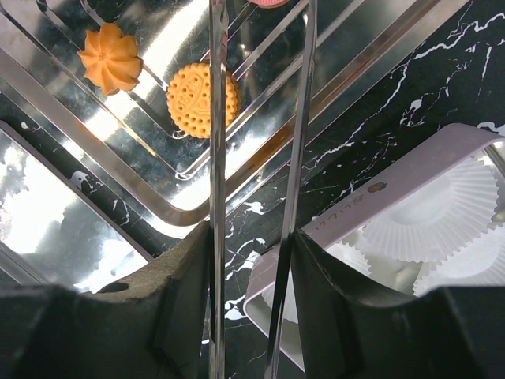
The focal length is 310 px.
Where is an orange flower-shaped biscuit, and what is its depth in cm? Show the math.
Position in the image: (111, 62)
Edges: (85, 65), (137, 51)
Span in the image = √((137 - 85)² + (65 - 51)²) = 54 px
Physical span ≈ 3.6 cm
Depth = focal length × physical span / span in the image = 310 × 3.6 / 54 = 20.7 cm
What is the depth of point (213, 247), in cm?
13.3
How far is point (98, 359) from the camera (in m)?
0.04
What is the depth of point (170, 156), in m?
0.23
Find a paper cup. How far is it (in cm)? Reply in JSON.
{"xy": [440, 217], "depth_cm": 21.2}
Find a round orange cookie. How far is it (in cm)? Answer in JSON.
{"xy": [188, 95], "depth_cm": 20.3}
